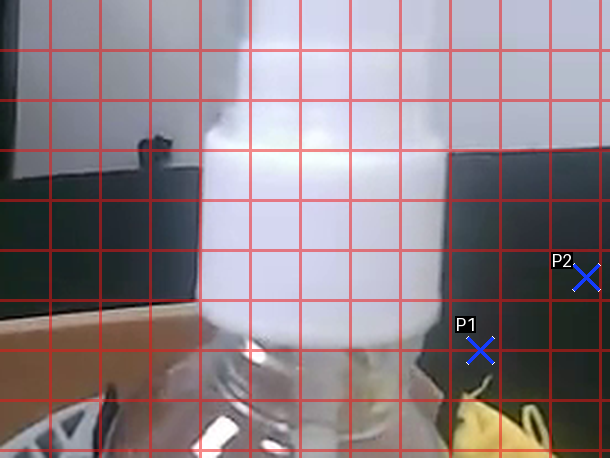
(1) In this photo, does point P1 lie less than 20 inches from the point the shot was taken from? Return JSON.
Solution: {"result": true}
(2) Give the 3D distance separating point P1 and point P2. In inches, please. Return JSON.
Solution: {"result_in": 3.2}
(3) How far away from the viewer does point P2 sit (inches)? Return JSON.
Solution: {"result_in": 15.7}
